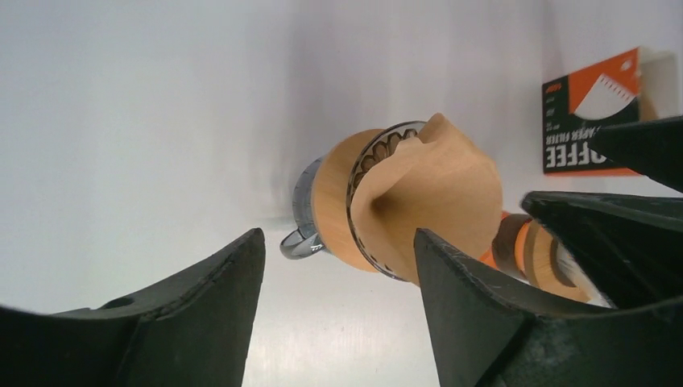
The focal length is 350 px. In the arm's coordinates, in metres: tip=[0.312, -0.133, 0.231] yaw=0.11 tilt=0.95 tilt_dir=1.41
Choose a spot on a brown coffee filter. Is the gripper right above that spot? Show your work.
Brown coffee filter: pixel (430, 189)
Where the gripper would land: (266, 217)
Error right in the image ~ 0.104 m
Error up in the image ~ 0.025 m
Image right, in the arm's axes = (cos(yaw), sin(yaw)) = (cos(0.11), sin(0.11)) = (0.994, 0.110)
Image up, in the arm's axes = (-sin(yaw), cos(yaw)) = (-0.110, 0.994)
Move = error right * image right + error up * image up = 0.104 * (0.994, 0.110) + 0.025 * (-0.110, 0.994) = (0.101, 0.036) m
New position = tip + move = (0.312, -0.133) + (0.101, 0.036) = (0.413, -0.097) m
Length of the move = sqrt(0.101**2 + 0.036**2) = 0.107 m
Lined up (within 0.02 m)? 0.107 >= 0.02, so no
